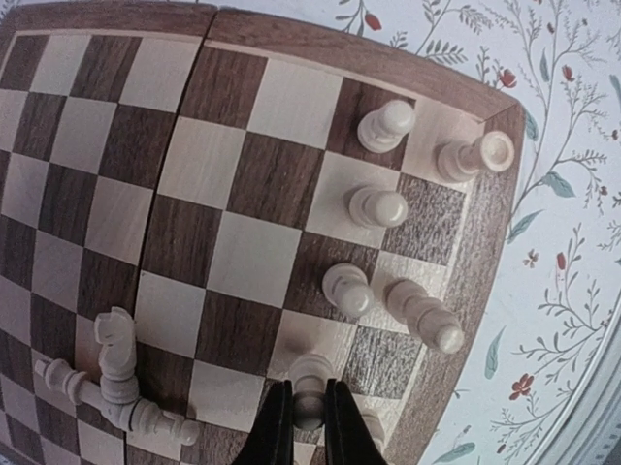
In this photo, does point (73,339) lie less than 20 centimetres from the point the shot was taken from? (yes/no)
Yes
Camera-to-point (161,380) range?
12.0 centimetres
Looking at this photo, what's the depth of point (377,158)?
12.0 centimetres
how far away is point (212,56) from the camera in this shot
11.4 centimetres
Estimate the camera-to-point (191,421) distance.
11.5 centimetres
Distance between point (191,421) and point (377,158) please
12.9 centimetres
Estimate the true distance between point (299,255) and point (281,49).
7.9 centimetres
